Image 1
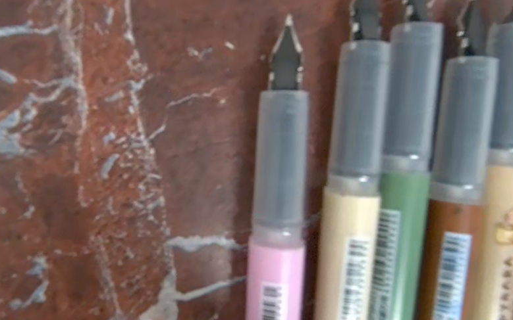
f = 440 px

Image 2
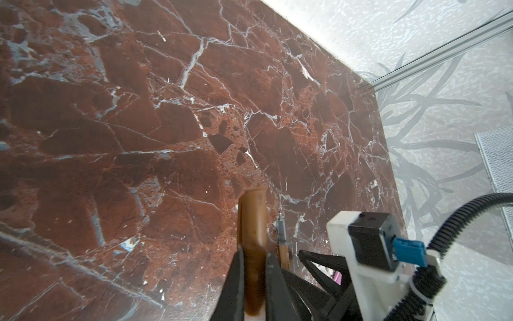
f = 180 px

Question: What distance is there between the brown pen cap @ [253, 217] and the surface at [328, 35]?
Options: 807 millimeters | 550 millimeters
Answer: 550 millimeters

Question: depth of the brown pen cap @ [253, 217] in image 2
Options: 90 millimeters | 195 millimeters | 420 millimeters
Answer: 90 millimeters

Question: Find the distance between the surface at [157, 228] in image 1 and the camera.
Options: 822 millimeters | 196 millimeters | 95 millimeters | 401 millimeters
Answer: 95 millimeters

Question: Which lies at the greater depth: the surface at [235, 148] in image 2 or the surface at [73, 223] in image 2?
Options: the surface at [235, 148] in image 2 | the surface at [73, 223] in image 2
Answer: the surface at [235, 148] in image 2

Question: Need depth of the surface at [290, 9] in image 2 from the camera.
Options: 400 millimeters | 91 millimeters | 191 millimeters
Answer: 400 millimeters

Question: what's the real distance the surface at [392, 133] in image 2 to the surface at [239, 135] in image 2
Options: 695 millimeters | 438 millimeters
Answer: 695 millimeters

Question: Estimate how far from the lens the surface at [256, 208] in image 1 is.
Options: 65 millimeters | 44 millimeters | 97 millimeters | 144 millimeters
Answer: 97 millimeters

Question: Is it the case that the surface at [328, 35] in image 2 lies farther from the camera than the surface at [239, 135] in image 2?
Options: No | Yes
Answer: Yes

